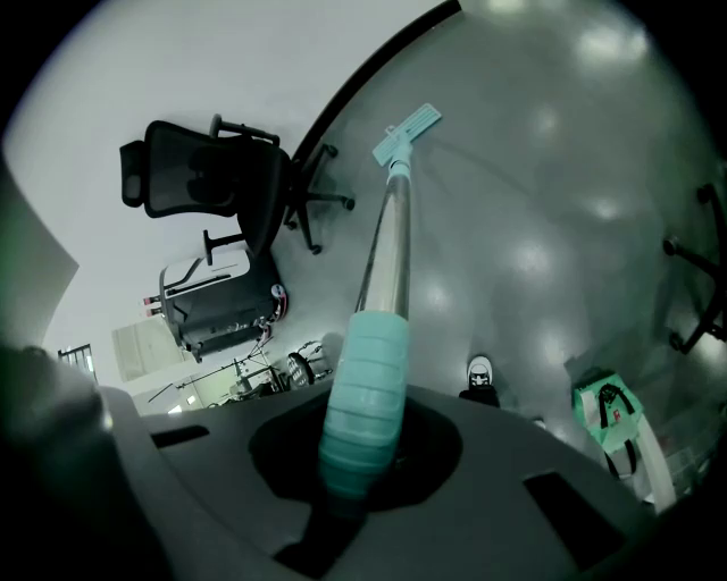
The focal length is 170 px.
need distance pixel (450,384) to pixel (431,267)
I need it in m. Format: JSON
Answer:
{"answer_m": 0.58}
Depth reading at pixel (235,286) in m? Format: JSON
Answer:
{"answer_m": 1.28}
pixel (335,222) or pixel (428,220) nearer to camera
Format: JSON
Answer:
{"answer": "pixel (428,220)"}
